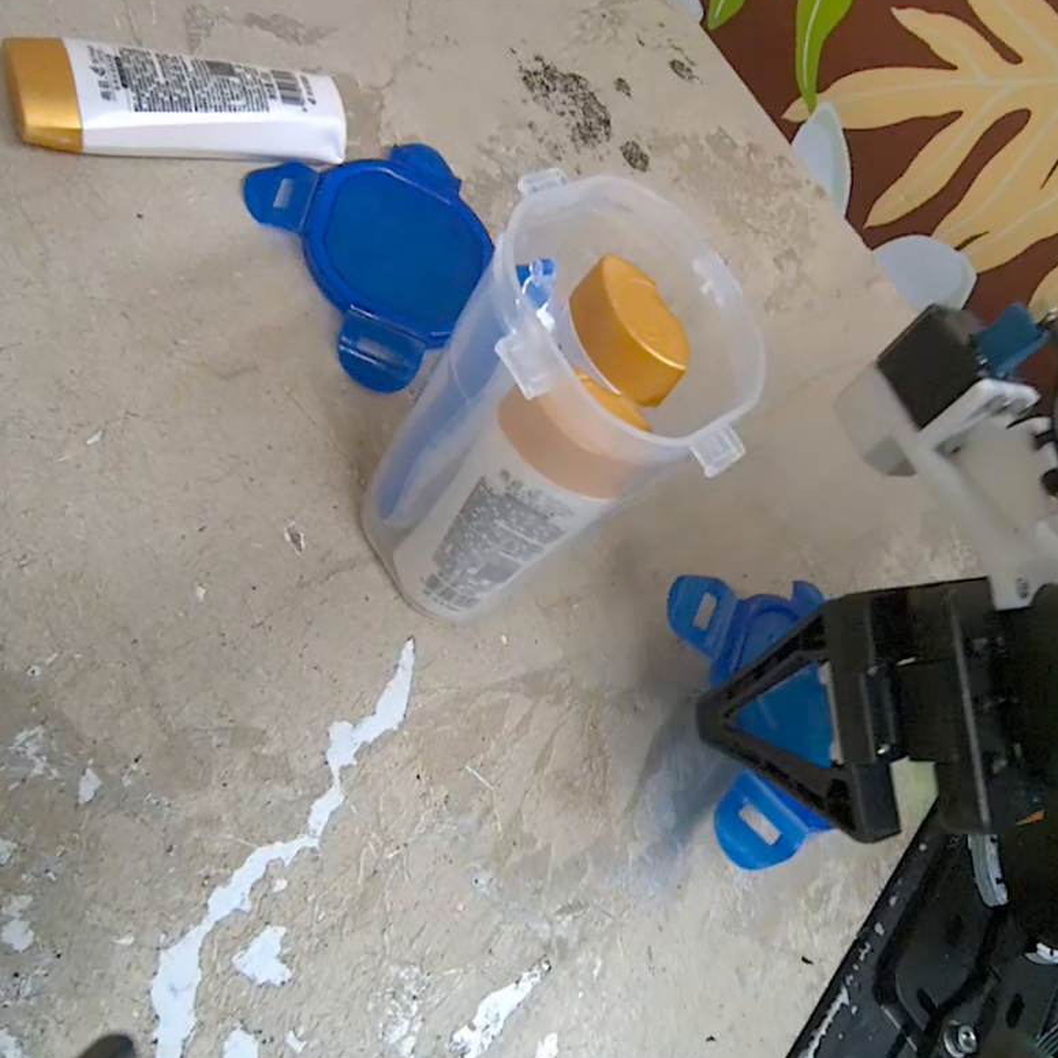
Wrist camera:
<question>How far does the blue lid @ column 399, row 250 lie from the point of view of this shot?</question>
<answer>38.9 cm, roughly.</answer>
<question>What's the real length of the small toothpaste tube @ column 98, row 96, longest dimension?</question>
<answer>I'd put the small toothpaste tube @ column 98, row 96 at 11.7 cm.</answer>
